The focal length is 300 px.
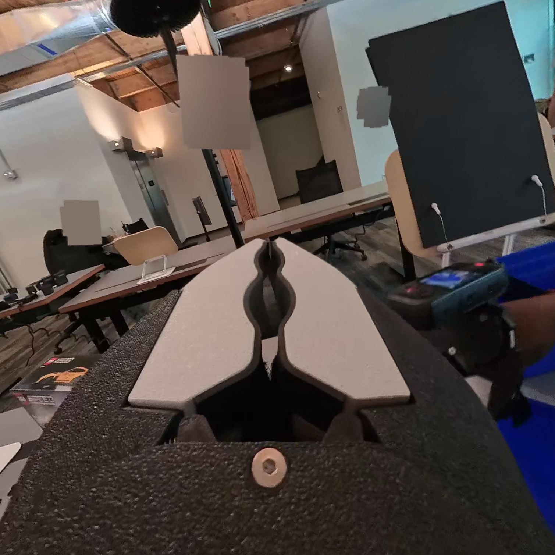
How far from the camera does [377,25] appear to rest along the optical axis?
396.2 centimetres

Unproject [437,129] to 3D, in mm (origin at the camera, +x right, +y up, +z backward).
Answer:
(323, 303, -593)

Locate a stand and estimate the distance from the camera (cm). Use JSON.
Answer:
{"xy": [464, 138], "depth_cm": 59.5}

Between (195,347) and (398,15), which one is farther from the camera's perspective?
(398,15)

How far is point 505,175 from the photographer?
60.2 centimetres

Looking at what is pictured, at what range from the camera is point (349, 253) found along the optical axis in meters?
3.256

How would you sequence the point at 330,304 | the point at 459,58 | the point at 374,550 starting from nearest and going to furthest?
the point at 374,550 < the point at 330,304 < the point at 459,58

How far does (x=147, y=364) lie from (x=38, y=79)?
563.7 cm

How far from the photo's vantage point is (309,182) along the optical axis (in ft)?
10.428

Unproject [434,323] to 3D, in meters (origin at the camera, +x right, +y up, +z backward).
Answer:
(0.117, -0.033, -0.226)

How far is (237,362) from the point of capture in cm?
7.4

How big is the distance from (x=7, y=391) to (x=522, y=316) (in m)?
3.508

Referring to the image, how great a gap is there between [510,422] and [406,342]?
36.5 cm

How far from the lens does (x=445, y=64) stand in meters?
0.583

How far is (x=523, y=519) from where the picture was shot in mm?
50

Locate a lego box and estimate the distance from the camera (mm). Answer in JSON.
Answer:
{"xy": [51, 386], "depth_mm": 523}

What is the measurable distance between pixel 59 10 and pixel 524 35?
5800 millimetres

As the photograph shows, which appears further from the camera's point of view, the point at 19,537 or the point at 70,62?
the point at 70,62

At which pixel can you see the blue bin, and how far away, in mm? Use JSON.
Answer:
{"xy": [548, 271], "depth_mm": 622}

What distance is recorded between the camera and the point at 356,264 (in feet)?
9.563
